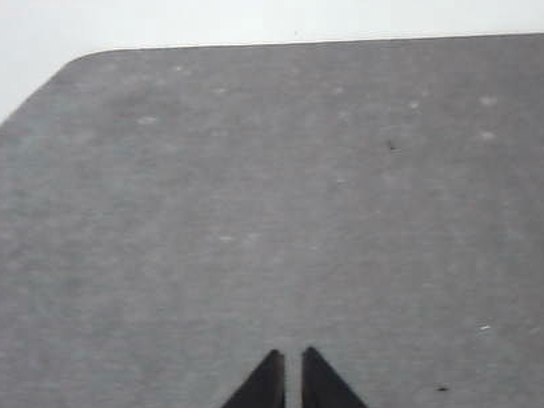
[INFO] farther from camera (pixel x=504, y=292 vs pixel x=72, y=86): pixel x=72, y=86
[INFO] measured depth of pixel x=408, y=352: 28.4 centimeters
[INFO] range pixel x=415, y=274 to pixel x=408, y=352: 6.2 centimeters
[INFO] pixel x=300, y=259 depth value: 35.4 centimeters
